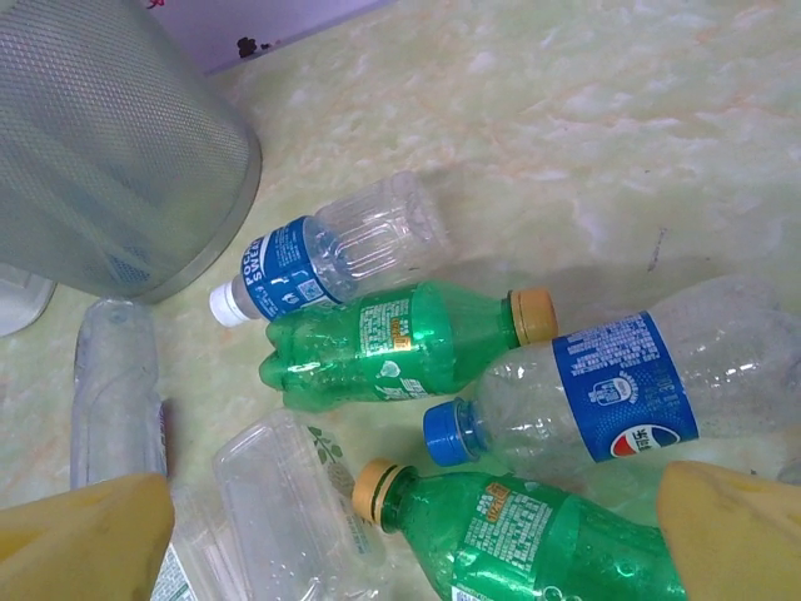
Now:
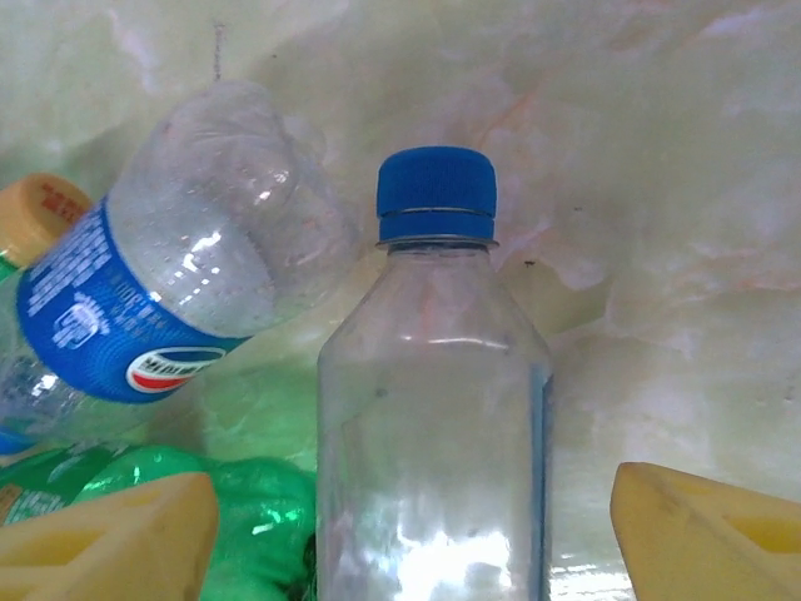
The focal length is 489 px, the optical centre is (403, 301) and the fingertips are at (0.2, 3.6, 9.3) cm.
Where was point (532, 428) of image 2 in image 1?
out of view
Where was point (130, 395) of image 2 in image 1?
[603, 450]
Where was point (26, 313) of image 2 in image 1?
[569, 373]
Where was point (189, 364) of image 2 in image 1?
[653, 443]
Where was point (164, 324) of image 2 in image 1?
[676, 410]
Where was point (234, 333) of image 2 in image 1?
[707, 431]
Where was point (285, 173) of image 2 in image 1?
out of view
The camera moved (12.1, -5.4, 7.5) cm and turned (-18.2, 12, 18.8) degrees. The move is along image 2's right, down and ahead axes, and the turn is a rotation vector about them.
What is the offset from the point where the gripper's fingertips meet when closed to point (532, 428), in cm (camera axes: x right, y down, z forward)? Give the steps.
Match in image 1: out of view, so can't triangulate
Estimated depth ≈ 10.0 cm
Right of the camera = (x − centre x) × depth / focal length = (532 − 403) × 10.0 / 489 = 2.6 cm
Down from the camera = (y − centre y) × depth / focal length = (428 − 301) × 10.0 / 489 = 2.6 cm
From the fingertips = (right, down, depth) − fingertips = (2.6, 2.6, 10.0) − (0.2, 3.6, 9.3) = (2.4, -1.0, 0.7) cm
Would closing now pinch that exact spot? maybe
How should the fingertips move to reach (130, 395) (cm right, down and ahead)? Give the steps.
Match in image 1: (603, 450)
Lens distortion: small
With the camera's turn undone = (603, 450) rotated by (18.2, -12, -18.8) degrees = (498, 239)
Shift in x = 498 − 130 = 368 px
Pixels from centre = 498 − 403 = 95 px
Depth = (focal length × move right − pixels from centre × move ahead) / shift = (489 × 12.1 − 95 × 7.5) / 368 = (5916.9 − 712.5) / 368 = 5204.4 / 368 = 14.1 cm
Right of the camera = (x − centre x) × depth / focal length = (130 − 403) × 14.1 / 489 = -7.9 cm
Down from the camera = (y − centre y) × depth / focal length = (395 − 301) × 14.1 / 489 = 2.7 cm
From the fingertips = (right, down, depth) − fingertips = (-7.9, 2.7, 14.1) − (0.2, 3.6, 9.3) = (-8.1, -0.9, 4.8) cm
Would closing now pinch that exact spot? no
